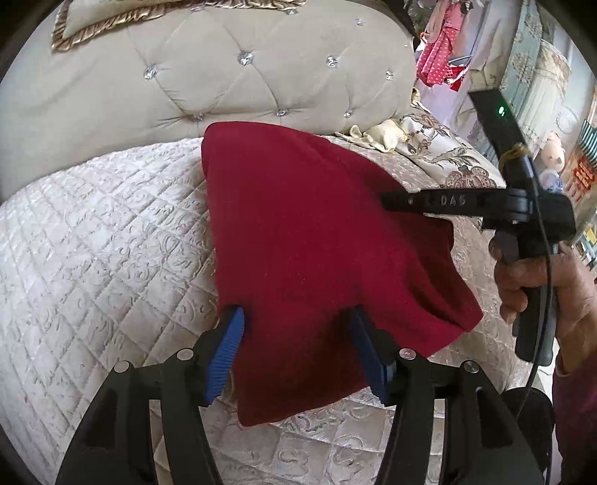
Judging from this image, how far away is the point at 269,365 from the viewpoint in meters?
0.108

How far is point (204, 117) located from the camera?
1.070ft

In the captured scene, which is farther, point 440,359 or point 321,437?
point 440,359

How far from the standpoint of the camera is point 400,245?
0.160 m

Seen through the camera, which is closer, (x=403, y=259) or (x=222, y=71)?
(x=403, y=259)

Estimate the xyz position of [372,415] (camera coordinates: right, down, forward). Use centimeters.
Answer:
(5.0, 11.4, 12.2)

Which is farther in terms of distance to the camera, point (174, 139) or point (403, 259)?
point (174, 139)

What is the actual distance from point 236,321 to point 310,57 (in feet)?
1.410

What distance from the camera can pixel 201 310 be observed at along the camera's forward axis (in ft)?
0.508

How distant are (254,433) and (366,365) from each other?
87mm

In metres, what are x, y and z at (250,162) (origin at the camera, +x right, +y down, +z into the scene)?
(-0.037, -0.067, 0.164)

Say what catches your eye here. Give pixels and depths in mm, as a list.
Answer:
- quilted cream bedspread (105, 238): 169 mm
- dark red knitted garment (306, 238): 139 mm

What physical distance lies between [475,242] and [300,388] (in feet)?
1.194

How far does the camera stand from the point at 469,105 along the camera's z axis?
1055 millimetres

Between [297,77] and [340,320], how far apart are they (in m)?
0.401

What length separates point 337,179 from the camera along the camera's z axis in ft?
0.571

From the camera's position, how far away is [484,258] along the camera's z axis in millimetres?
276

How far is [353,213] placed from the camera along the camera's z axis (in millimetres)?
160
